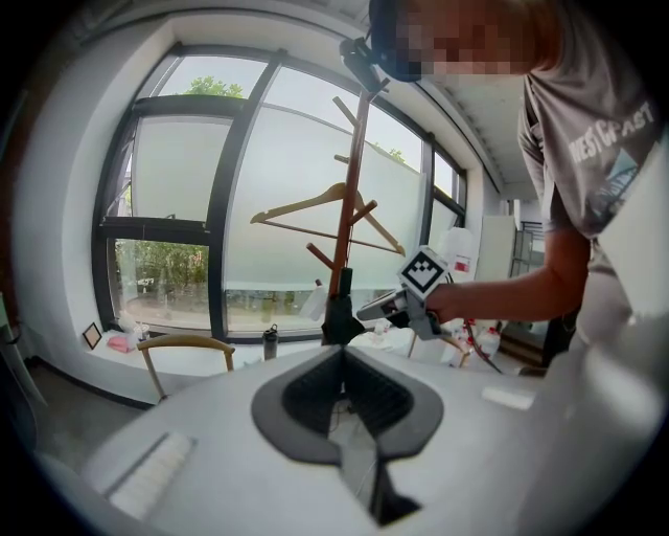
The surface at (442, 220) vs the surface at (333, 128): is the first one nearer the camera? (yes/no)
=> no
Tell me the distance from the camera to the stand at (350, 210).
=> approx. 0.381 meters
Which of the surface at (297, 263) and the surface at (435, 236) is at the front, depth-wise?
=> the surface at (297, 263)
Now determine: the surface at (376, 124) or the surface at (282, 348), which is farther from the camera?
=> the surface at (376, 124)
I need the actual distance from the surface at (280, 316) to the stand at (350, 210), not the on-screen one.
=> approx. 1.011 meters
Find the distance between the surface at (280, 316) and the camera.
=> approx. 1.120 meters
How far do you reckon the surface at (435, 236) is from the surface at (442, 220)?
=> approx. 0.255 meters
